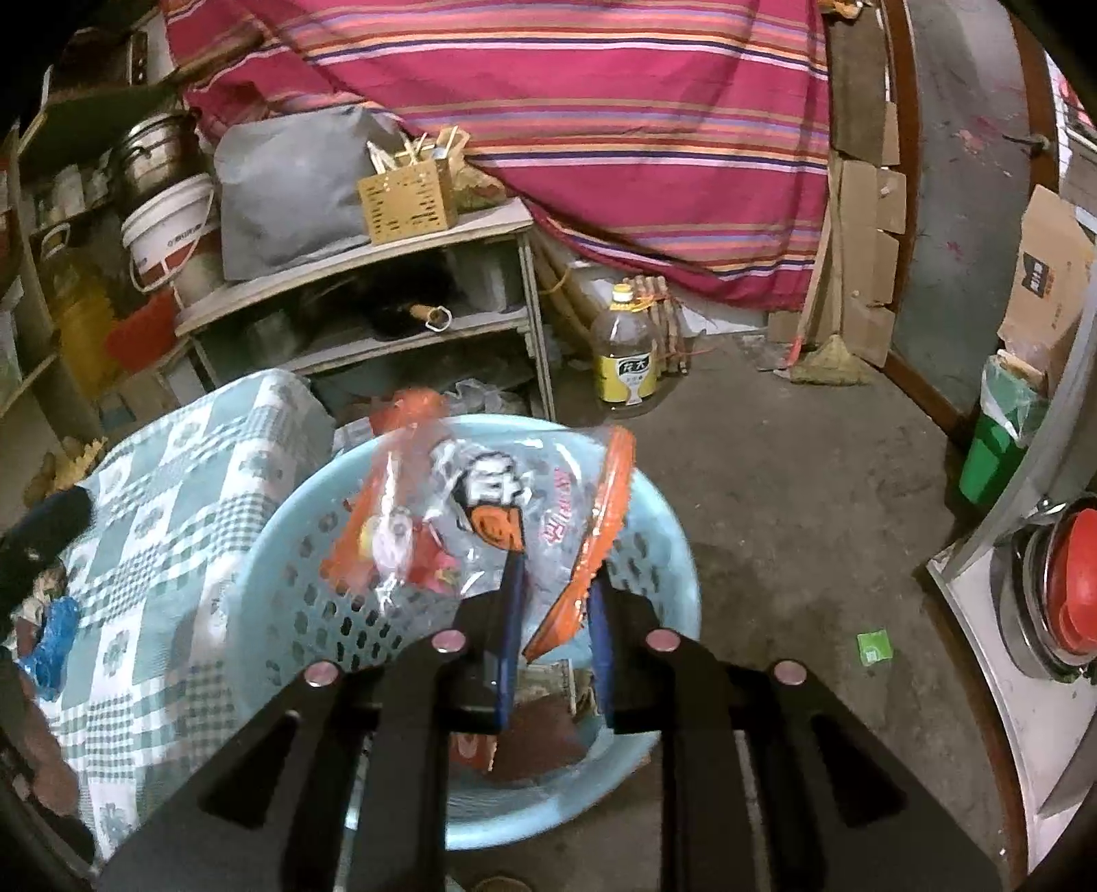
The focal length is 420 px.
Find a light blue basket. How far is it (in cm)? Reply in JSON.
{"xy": [287, 621], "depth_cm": 20.8}
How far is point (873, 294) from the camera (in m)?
1.05
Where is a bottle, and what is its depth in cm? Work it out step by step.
Location: (626, 376)
Endpoints: (594, 351), (655, 346)
Span in the image = √((655 − 594)² + (351 − 346)²) = 61 px
Actual span ≈ 15.4 cm
Distance = focal length × actual span / span in the image = 420 × 15.4 / 61 = 106.0 cm
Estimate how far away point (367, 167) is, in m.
0.61
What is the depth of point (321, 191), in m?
0.60
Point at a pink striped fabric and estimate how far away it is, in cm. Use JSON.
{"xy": [660, 134], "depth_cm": 82.1}
